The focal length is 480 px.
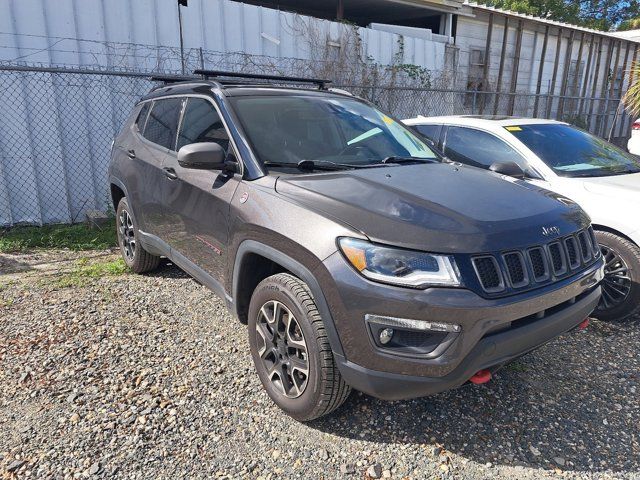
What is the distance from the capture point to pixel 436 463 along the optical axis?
2.41 m

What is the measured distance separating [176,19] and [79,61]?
5.15ft

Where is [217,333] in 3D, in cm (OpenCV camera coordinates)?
(-80, 73, 370)

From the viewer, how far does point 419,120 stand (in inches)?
221

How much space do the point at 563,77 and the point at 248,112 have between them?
49.4ft

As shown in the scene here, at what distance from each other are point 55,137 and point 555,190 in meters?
6.39

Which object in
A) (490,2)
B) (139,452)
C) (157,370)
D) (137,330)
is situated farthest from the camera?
(490,2)

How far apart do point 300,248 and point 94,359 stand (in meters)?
1.91

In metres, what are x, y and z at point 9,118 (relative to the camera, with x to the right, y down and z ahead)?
(-4.16, -1.63, 6.37)

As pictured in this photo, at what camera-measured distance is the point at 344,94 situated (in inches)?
160

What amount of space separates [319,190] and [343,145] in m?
0.91

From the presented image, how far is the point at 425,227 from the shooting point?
225 centimetres

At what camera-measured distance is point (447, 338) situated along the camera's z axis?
2.11 metres

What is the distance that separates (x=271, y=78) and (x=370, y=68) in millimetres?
6279

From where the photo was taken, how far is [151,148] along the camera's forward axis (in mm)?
4160

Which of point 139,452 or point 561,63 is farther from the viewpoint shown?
point 561,63

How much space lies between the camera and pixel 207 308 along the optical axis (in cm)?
414

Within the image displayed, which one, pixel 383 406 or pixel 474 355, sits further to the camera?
pixel 383 406

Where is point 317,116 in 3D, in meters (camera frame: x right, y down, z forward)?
(-0.02, -0.91, 3.51)

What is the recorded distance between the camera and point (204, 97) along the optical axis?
3.49 m

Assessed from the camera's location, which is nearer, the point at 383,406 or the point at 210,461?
the point at 210,461

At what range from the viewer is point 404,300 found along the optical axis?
82.7 inches

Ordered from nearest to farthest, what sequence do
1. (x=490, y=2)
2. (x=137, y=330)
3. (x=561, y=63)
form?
1. (x=137, y=330)
2. (x=561, y=63)
3. (x=490, y=2)
